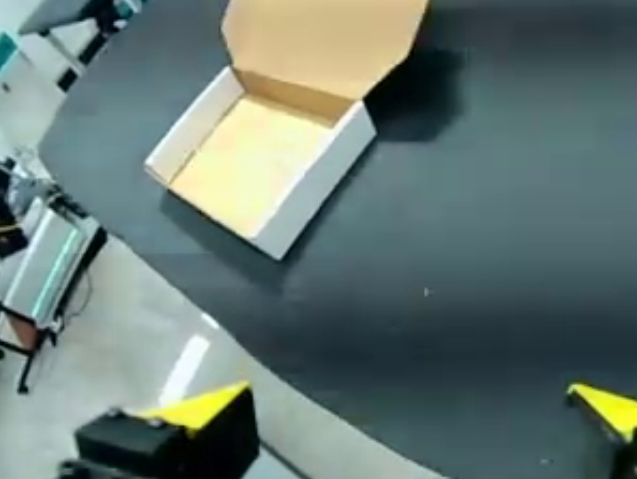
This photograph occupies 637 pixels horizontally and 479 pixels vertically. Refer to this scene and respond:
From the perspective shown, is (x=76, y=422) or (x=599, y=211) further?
(x=76, y=422)

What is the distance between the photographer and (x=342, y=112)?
0.39m

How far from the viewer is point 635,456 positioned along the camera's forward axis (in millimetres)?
64

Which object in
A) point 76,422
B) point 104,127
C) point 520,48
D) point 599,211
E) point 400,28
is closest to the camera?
point 599,211

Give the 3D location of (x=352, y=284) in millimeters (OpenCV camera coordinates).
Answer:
(25, 34, 337)

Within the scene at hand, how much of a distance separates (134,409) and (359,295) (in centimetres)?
134.2

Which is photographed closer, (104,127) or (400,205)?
(400,205)

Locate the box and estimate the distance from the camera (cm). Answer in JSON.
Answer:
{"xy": [256, 157], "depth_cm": 43.8}

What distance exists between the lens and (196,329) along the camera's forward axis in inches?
54.24

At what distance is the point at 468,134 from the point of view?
13.72 inches

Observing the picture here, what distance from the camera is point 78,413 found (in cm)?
148.8

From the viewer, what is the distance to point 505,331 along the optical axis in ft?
0.89

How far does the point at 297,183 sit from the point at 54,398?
1824mm

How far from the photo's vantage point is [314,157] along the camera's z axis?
35.3 centimetres

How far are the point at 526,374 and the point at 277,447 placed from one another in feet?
3.18

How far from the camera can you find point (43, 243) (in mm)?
1552

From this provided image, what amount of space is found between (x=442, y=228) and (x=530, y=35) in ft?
0.74

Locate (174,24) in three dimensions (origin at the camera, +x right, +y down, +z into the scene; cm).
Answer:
(-27.1, -37.1, 70.9)
